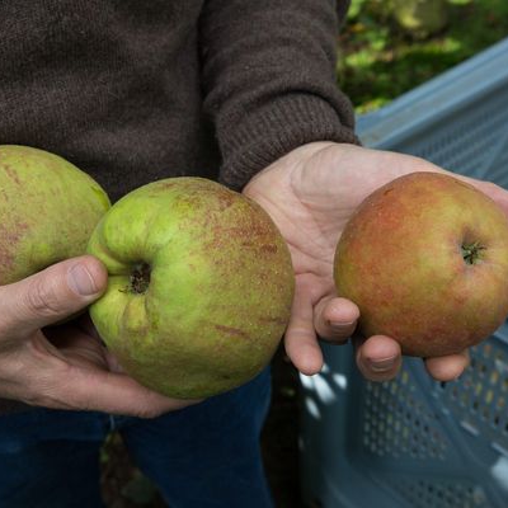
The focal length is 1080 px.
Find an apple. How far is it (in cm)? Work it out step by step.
Location: (192, 286)
Endpoints: (169, 179), (212, 393)
Size in pixels = √((212 − 169)² + (393 − 179)²) = 218 px
Physical size ≈ 10.7 cm
Distance = focal length × physical size ÷ size in pixels = 1080 × 10.7 ÷ 218 = 53.0 cm
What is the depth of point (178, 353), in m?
0.527
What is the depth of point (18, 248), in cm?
57.1
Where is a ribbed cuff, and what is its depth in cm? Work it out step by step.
Location: (278, 135)
Endpoints: (224, 158), (335, 111)
Size in pixels = √((335 − 224)² + (158 − 111)²) = 121 px
Physical size ≈ 7.2 cm
Distance = focal length × physical size ÷ size in pixels = 1080 × 7.2 ÷ 121 = 64.3 cm
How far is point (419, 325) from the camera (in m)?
0.557
